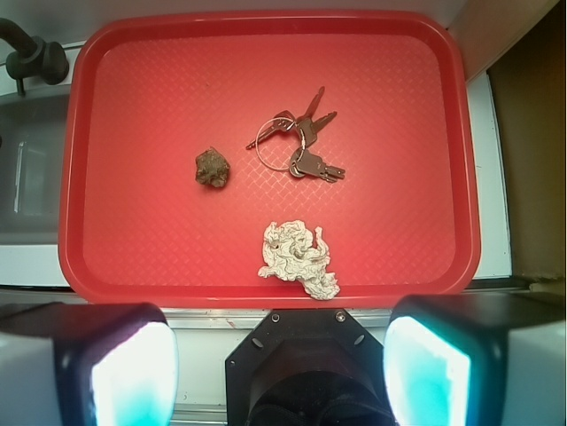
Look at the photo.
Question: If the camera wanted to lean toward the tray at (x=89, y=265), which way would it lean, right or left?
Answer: left

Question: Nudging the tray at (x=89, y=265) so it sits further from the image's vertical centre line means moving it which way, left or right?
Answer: left

